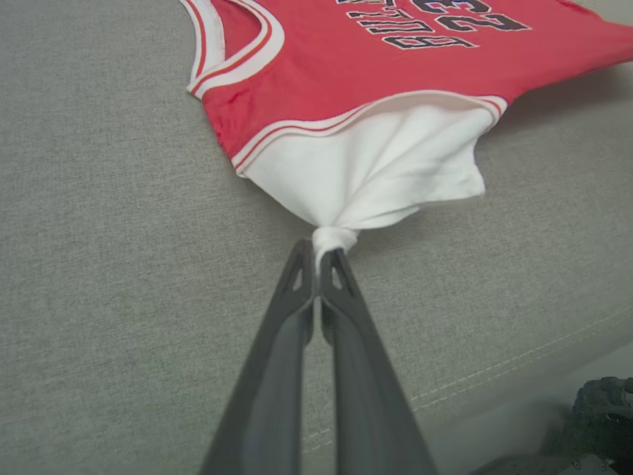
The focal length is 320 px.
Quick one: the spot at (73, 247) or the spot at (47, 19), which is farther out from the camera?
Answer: spot at (47, 19)
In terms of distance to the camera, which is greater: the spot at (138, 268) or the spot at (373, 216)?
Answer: spot at (138, 268)
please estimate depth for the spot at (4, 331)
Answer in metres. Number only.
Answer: 0.147
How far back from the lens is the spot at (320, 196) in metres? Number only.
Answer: 0.141
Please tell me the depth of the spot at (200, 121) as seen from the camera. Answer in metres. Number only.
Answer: 0.208
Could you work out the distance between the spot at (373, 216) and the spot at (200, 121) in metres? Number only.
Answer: 0.146
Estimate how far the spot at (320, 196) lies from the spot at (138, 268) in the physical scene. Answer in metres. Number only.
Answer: 0.107
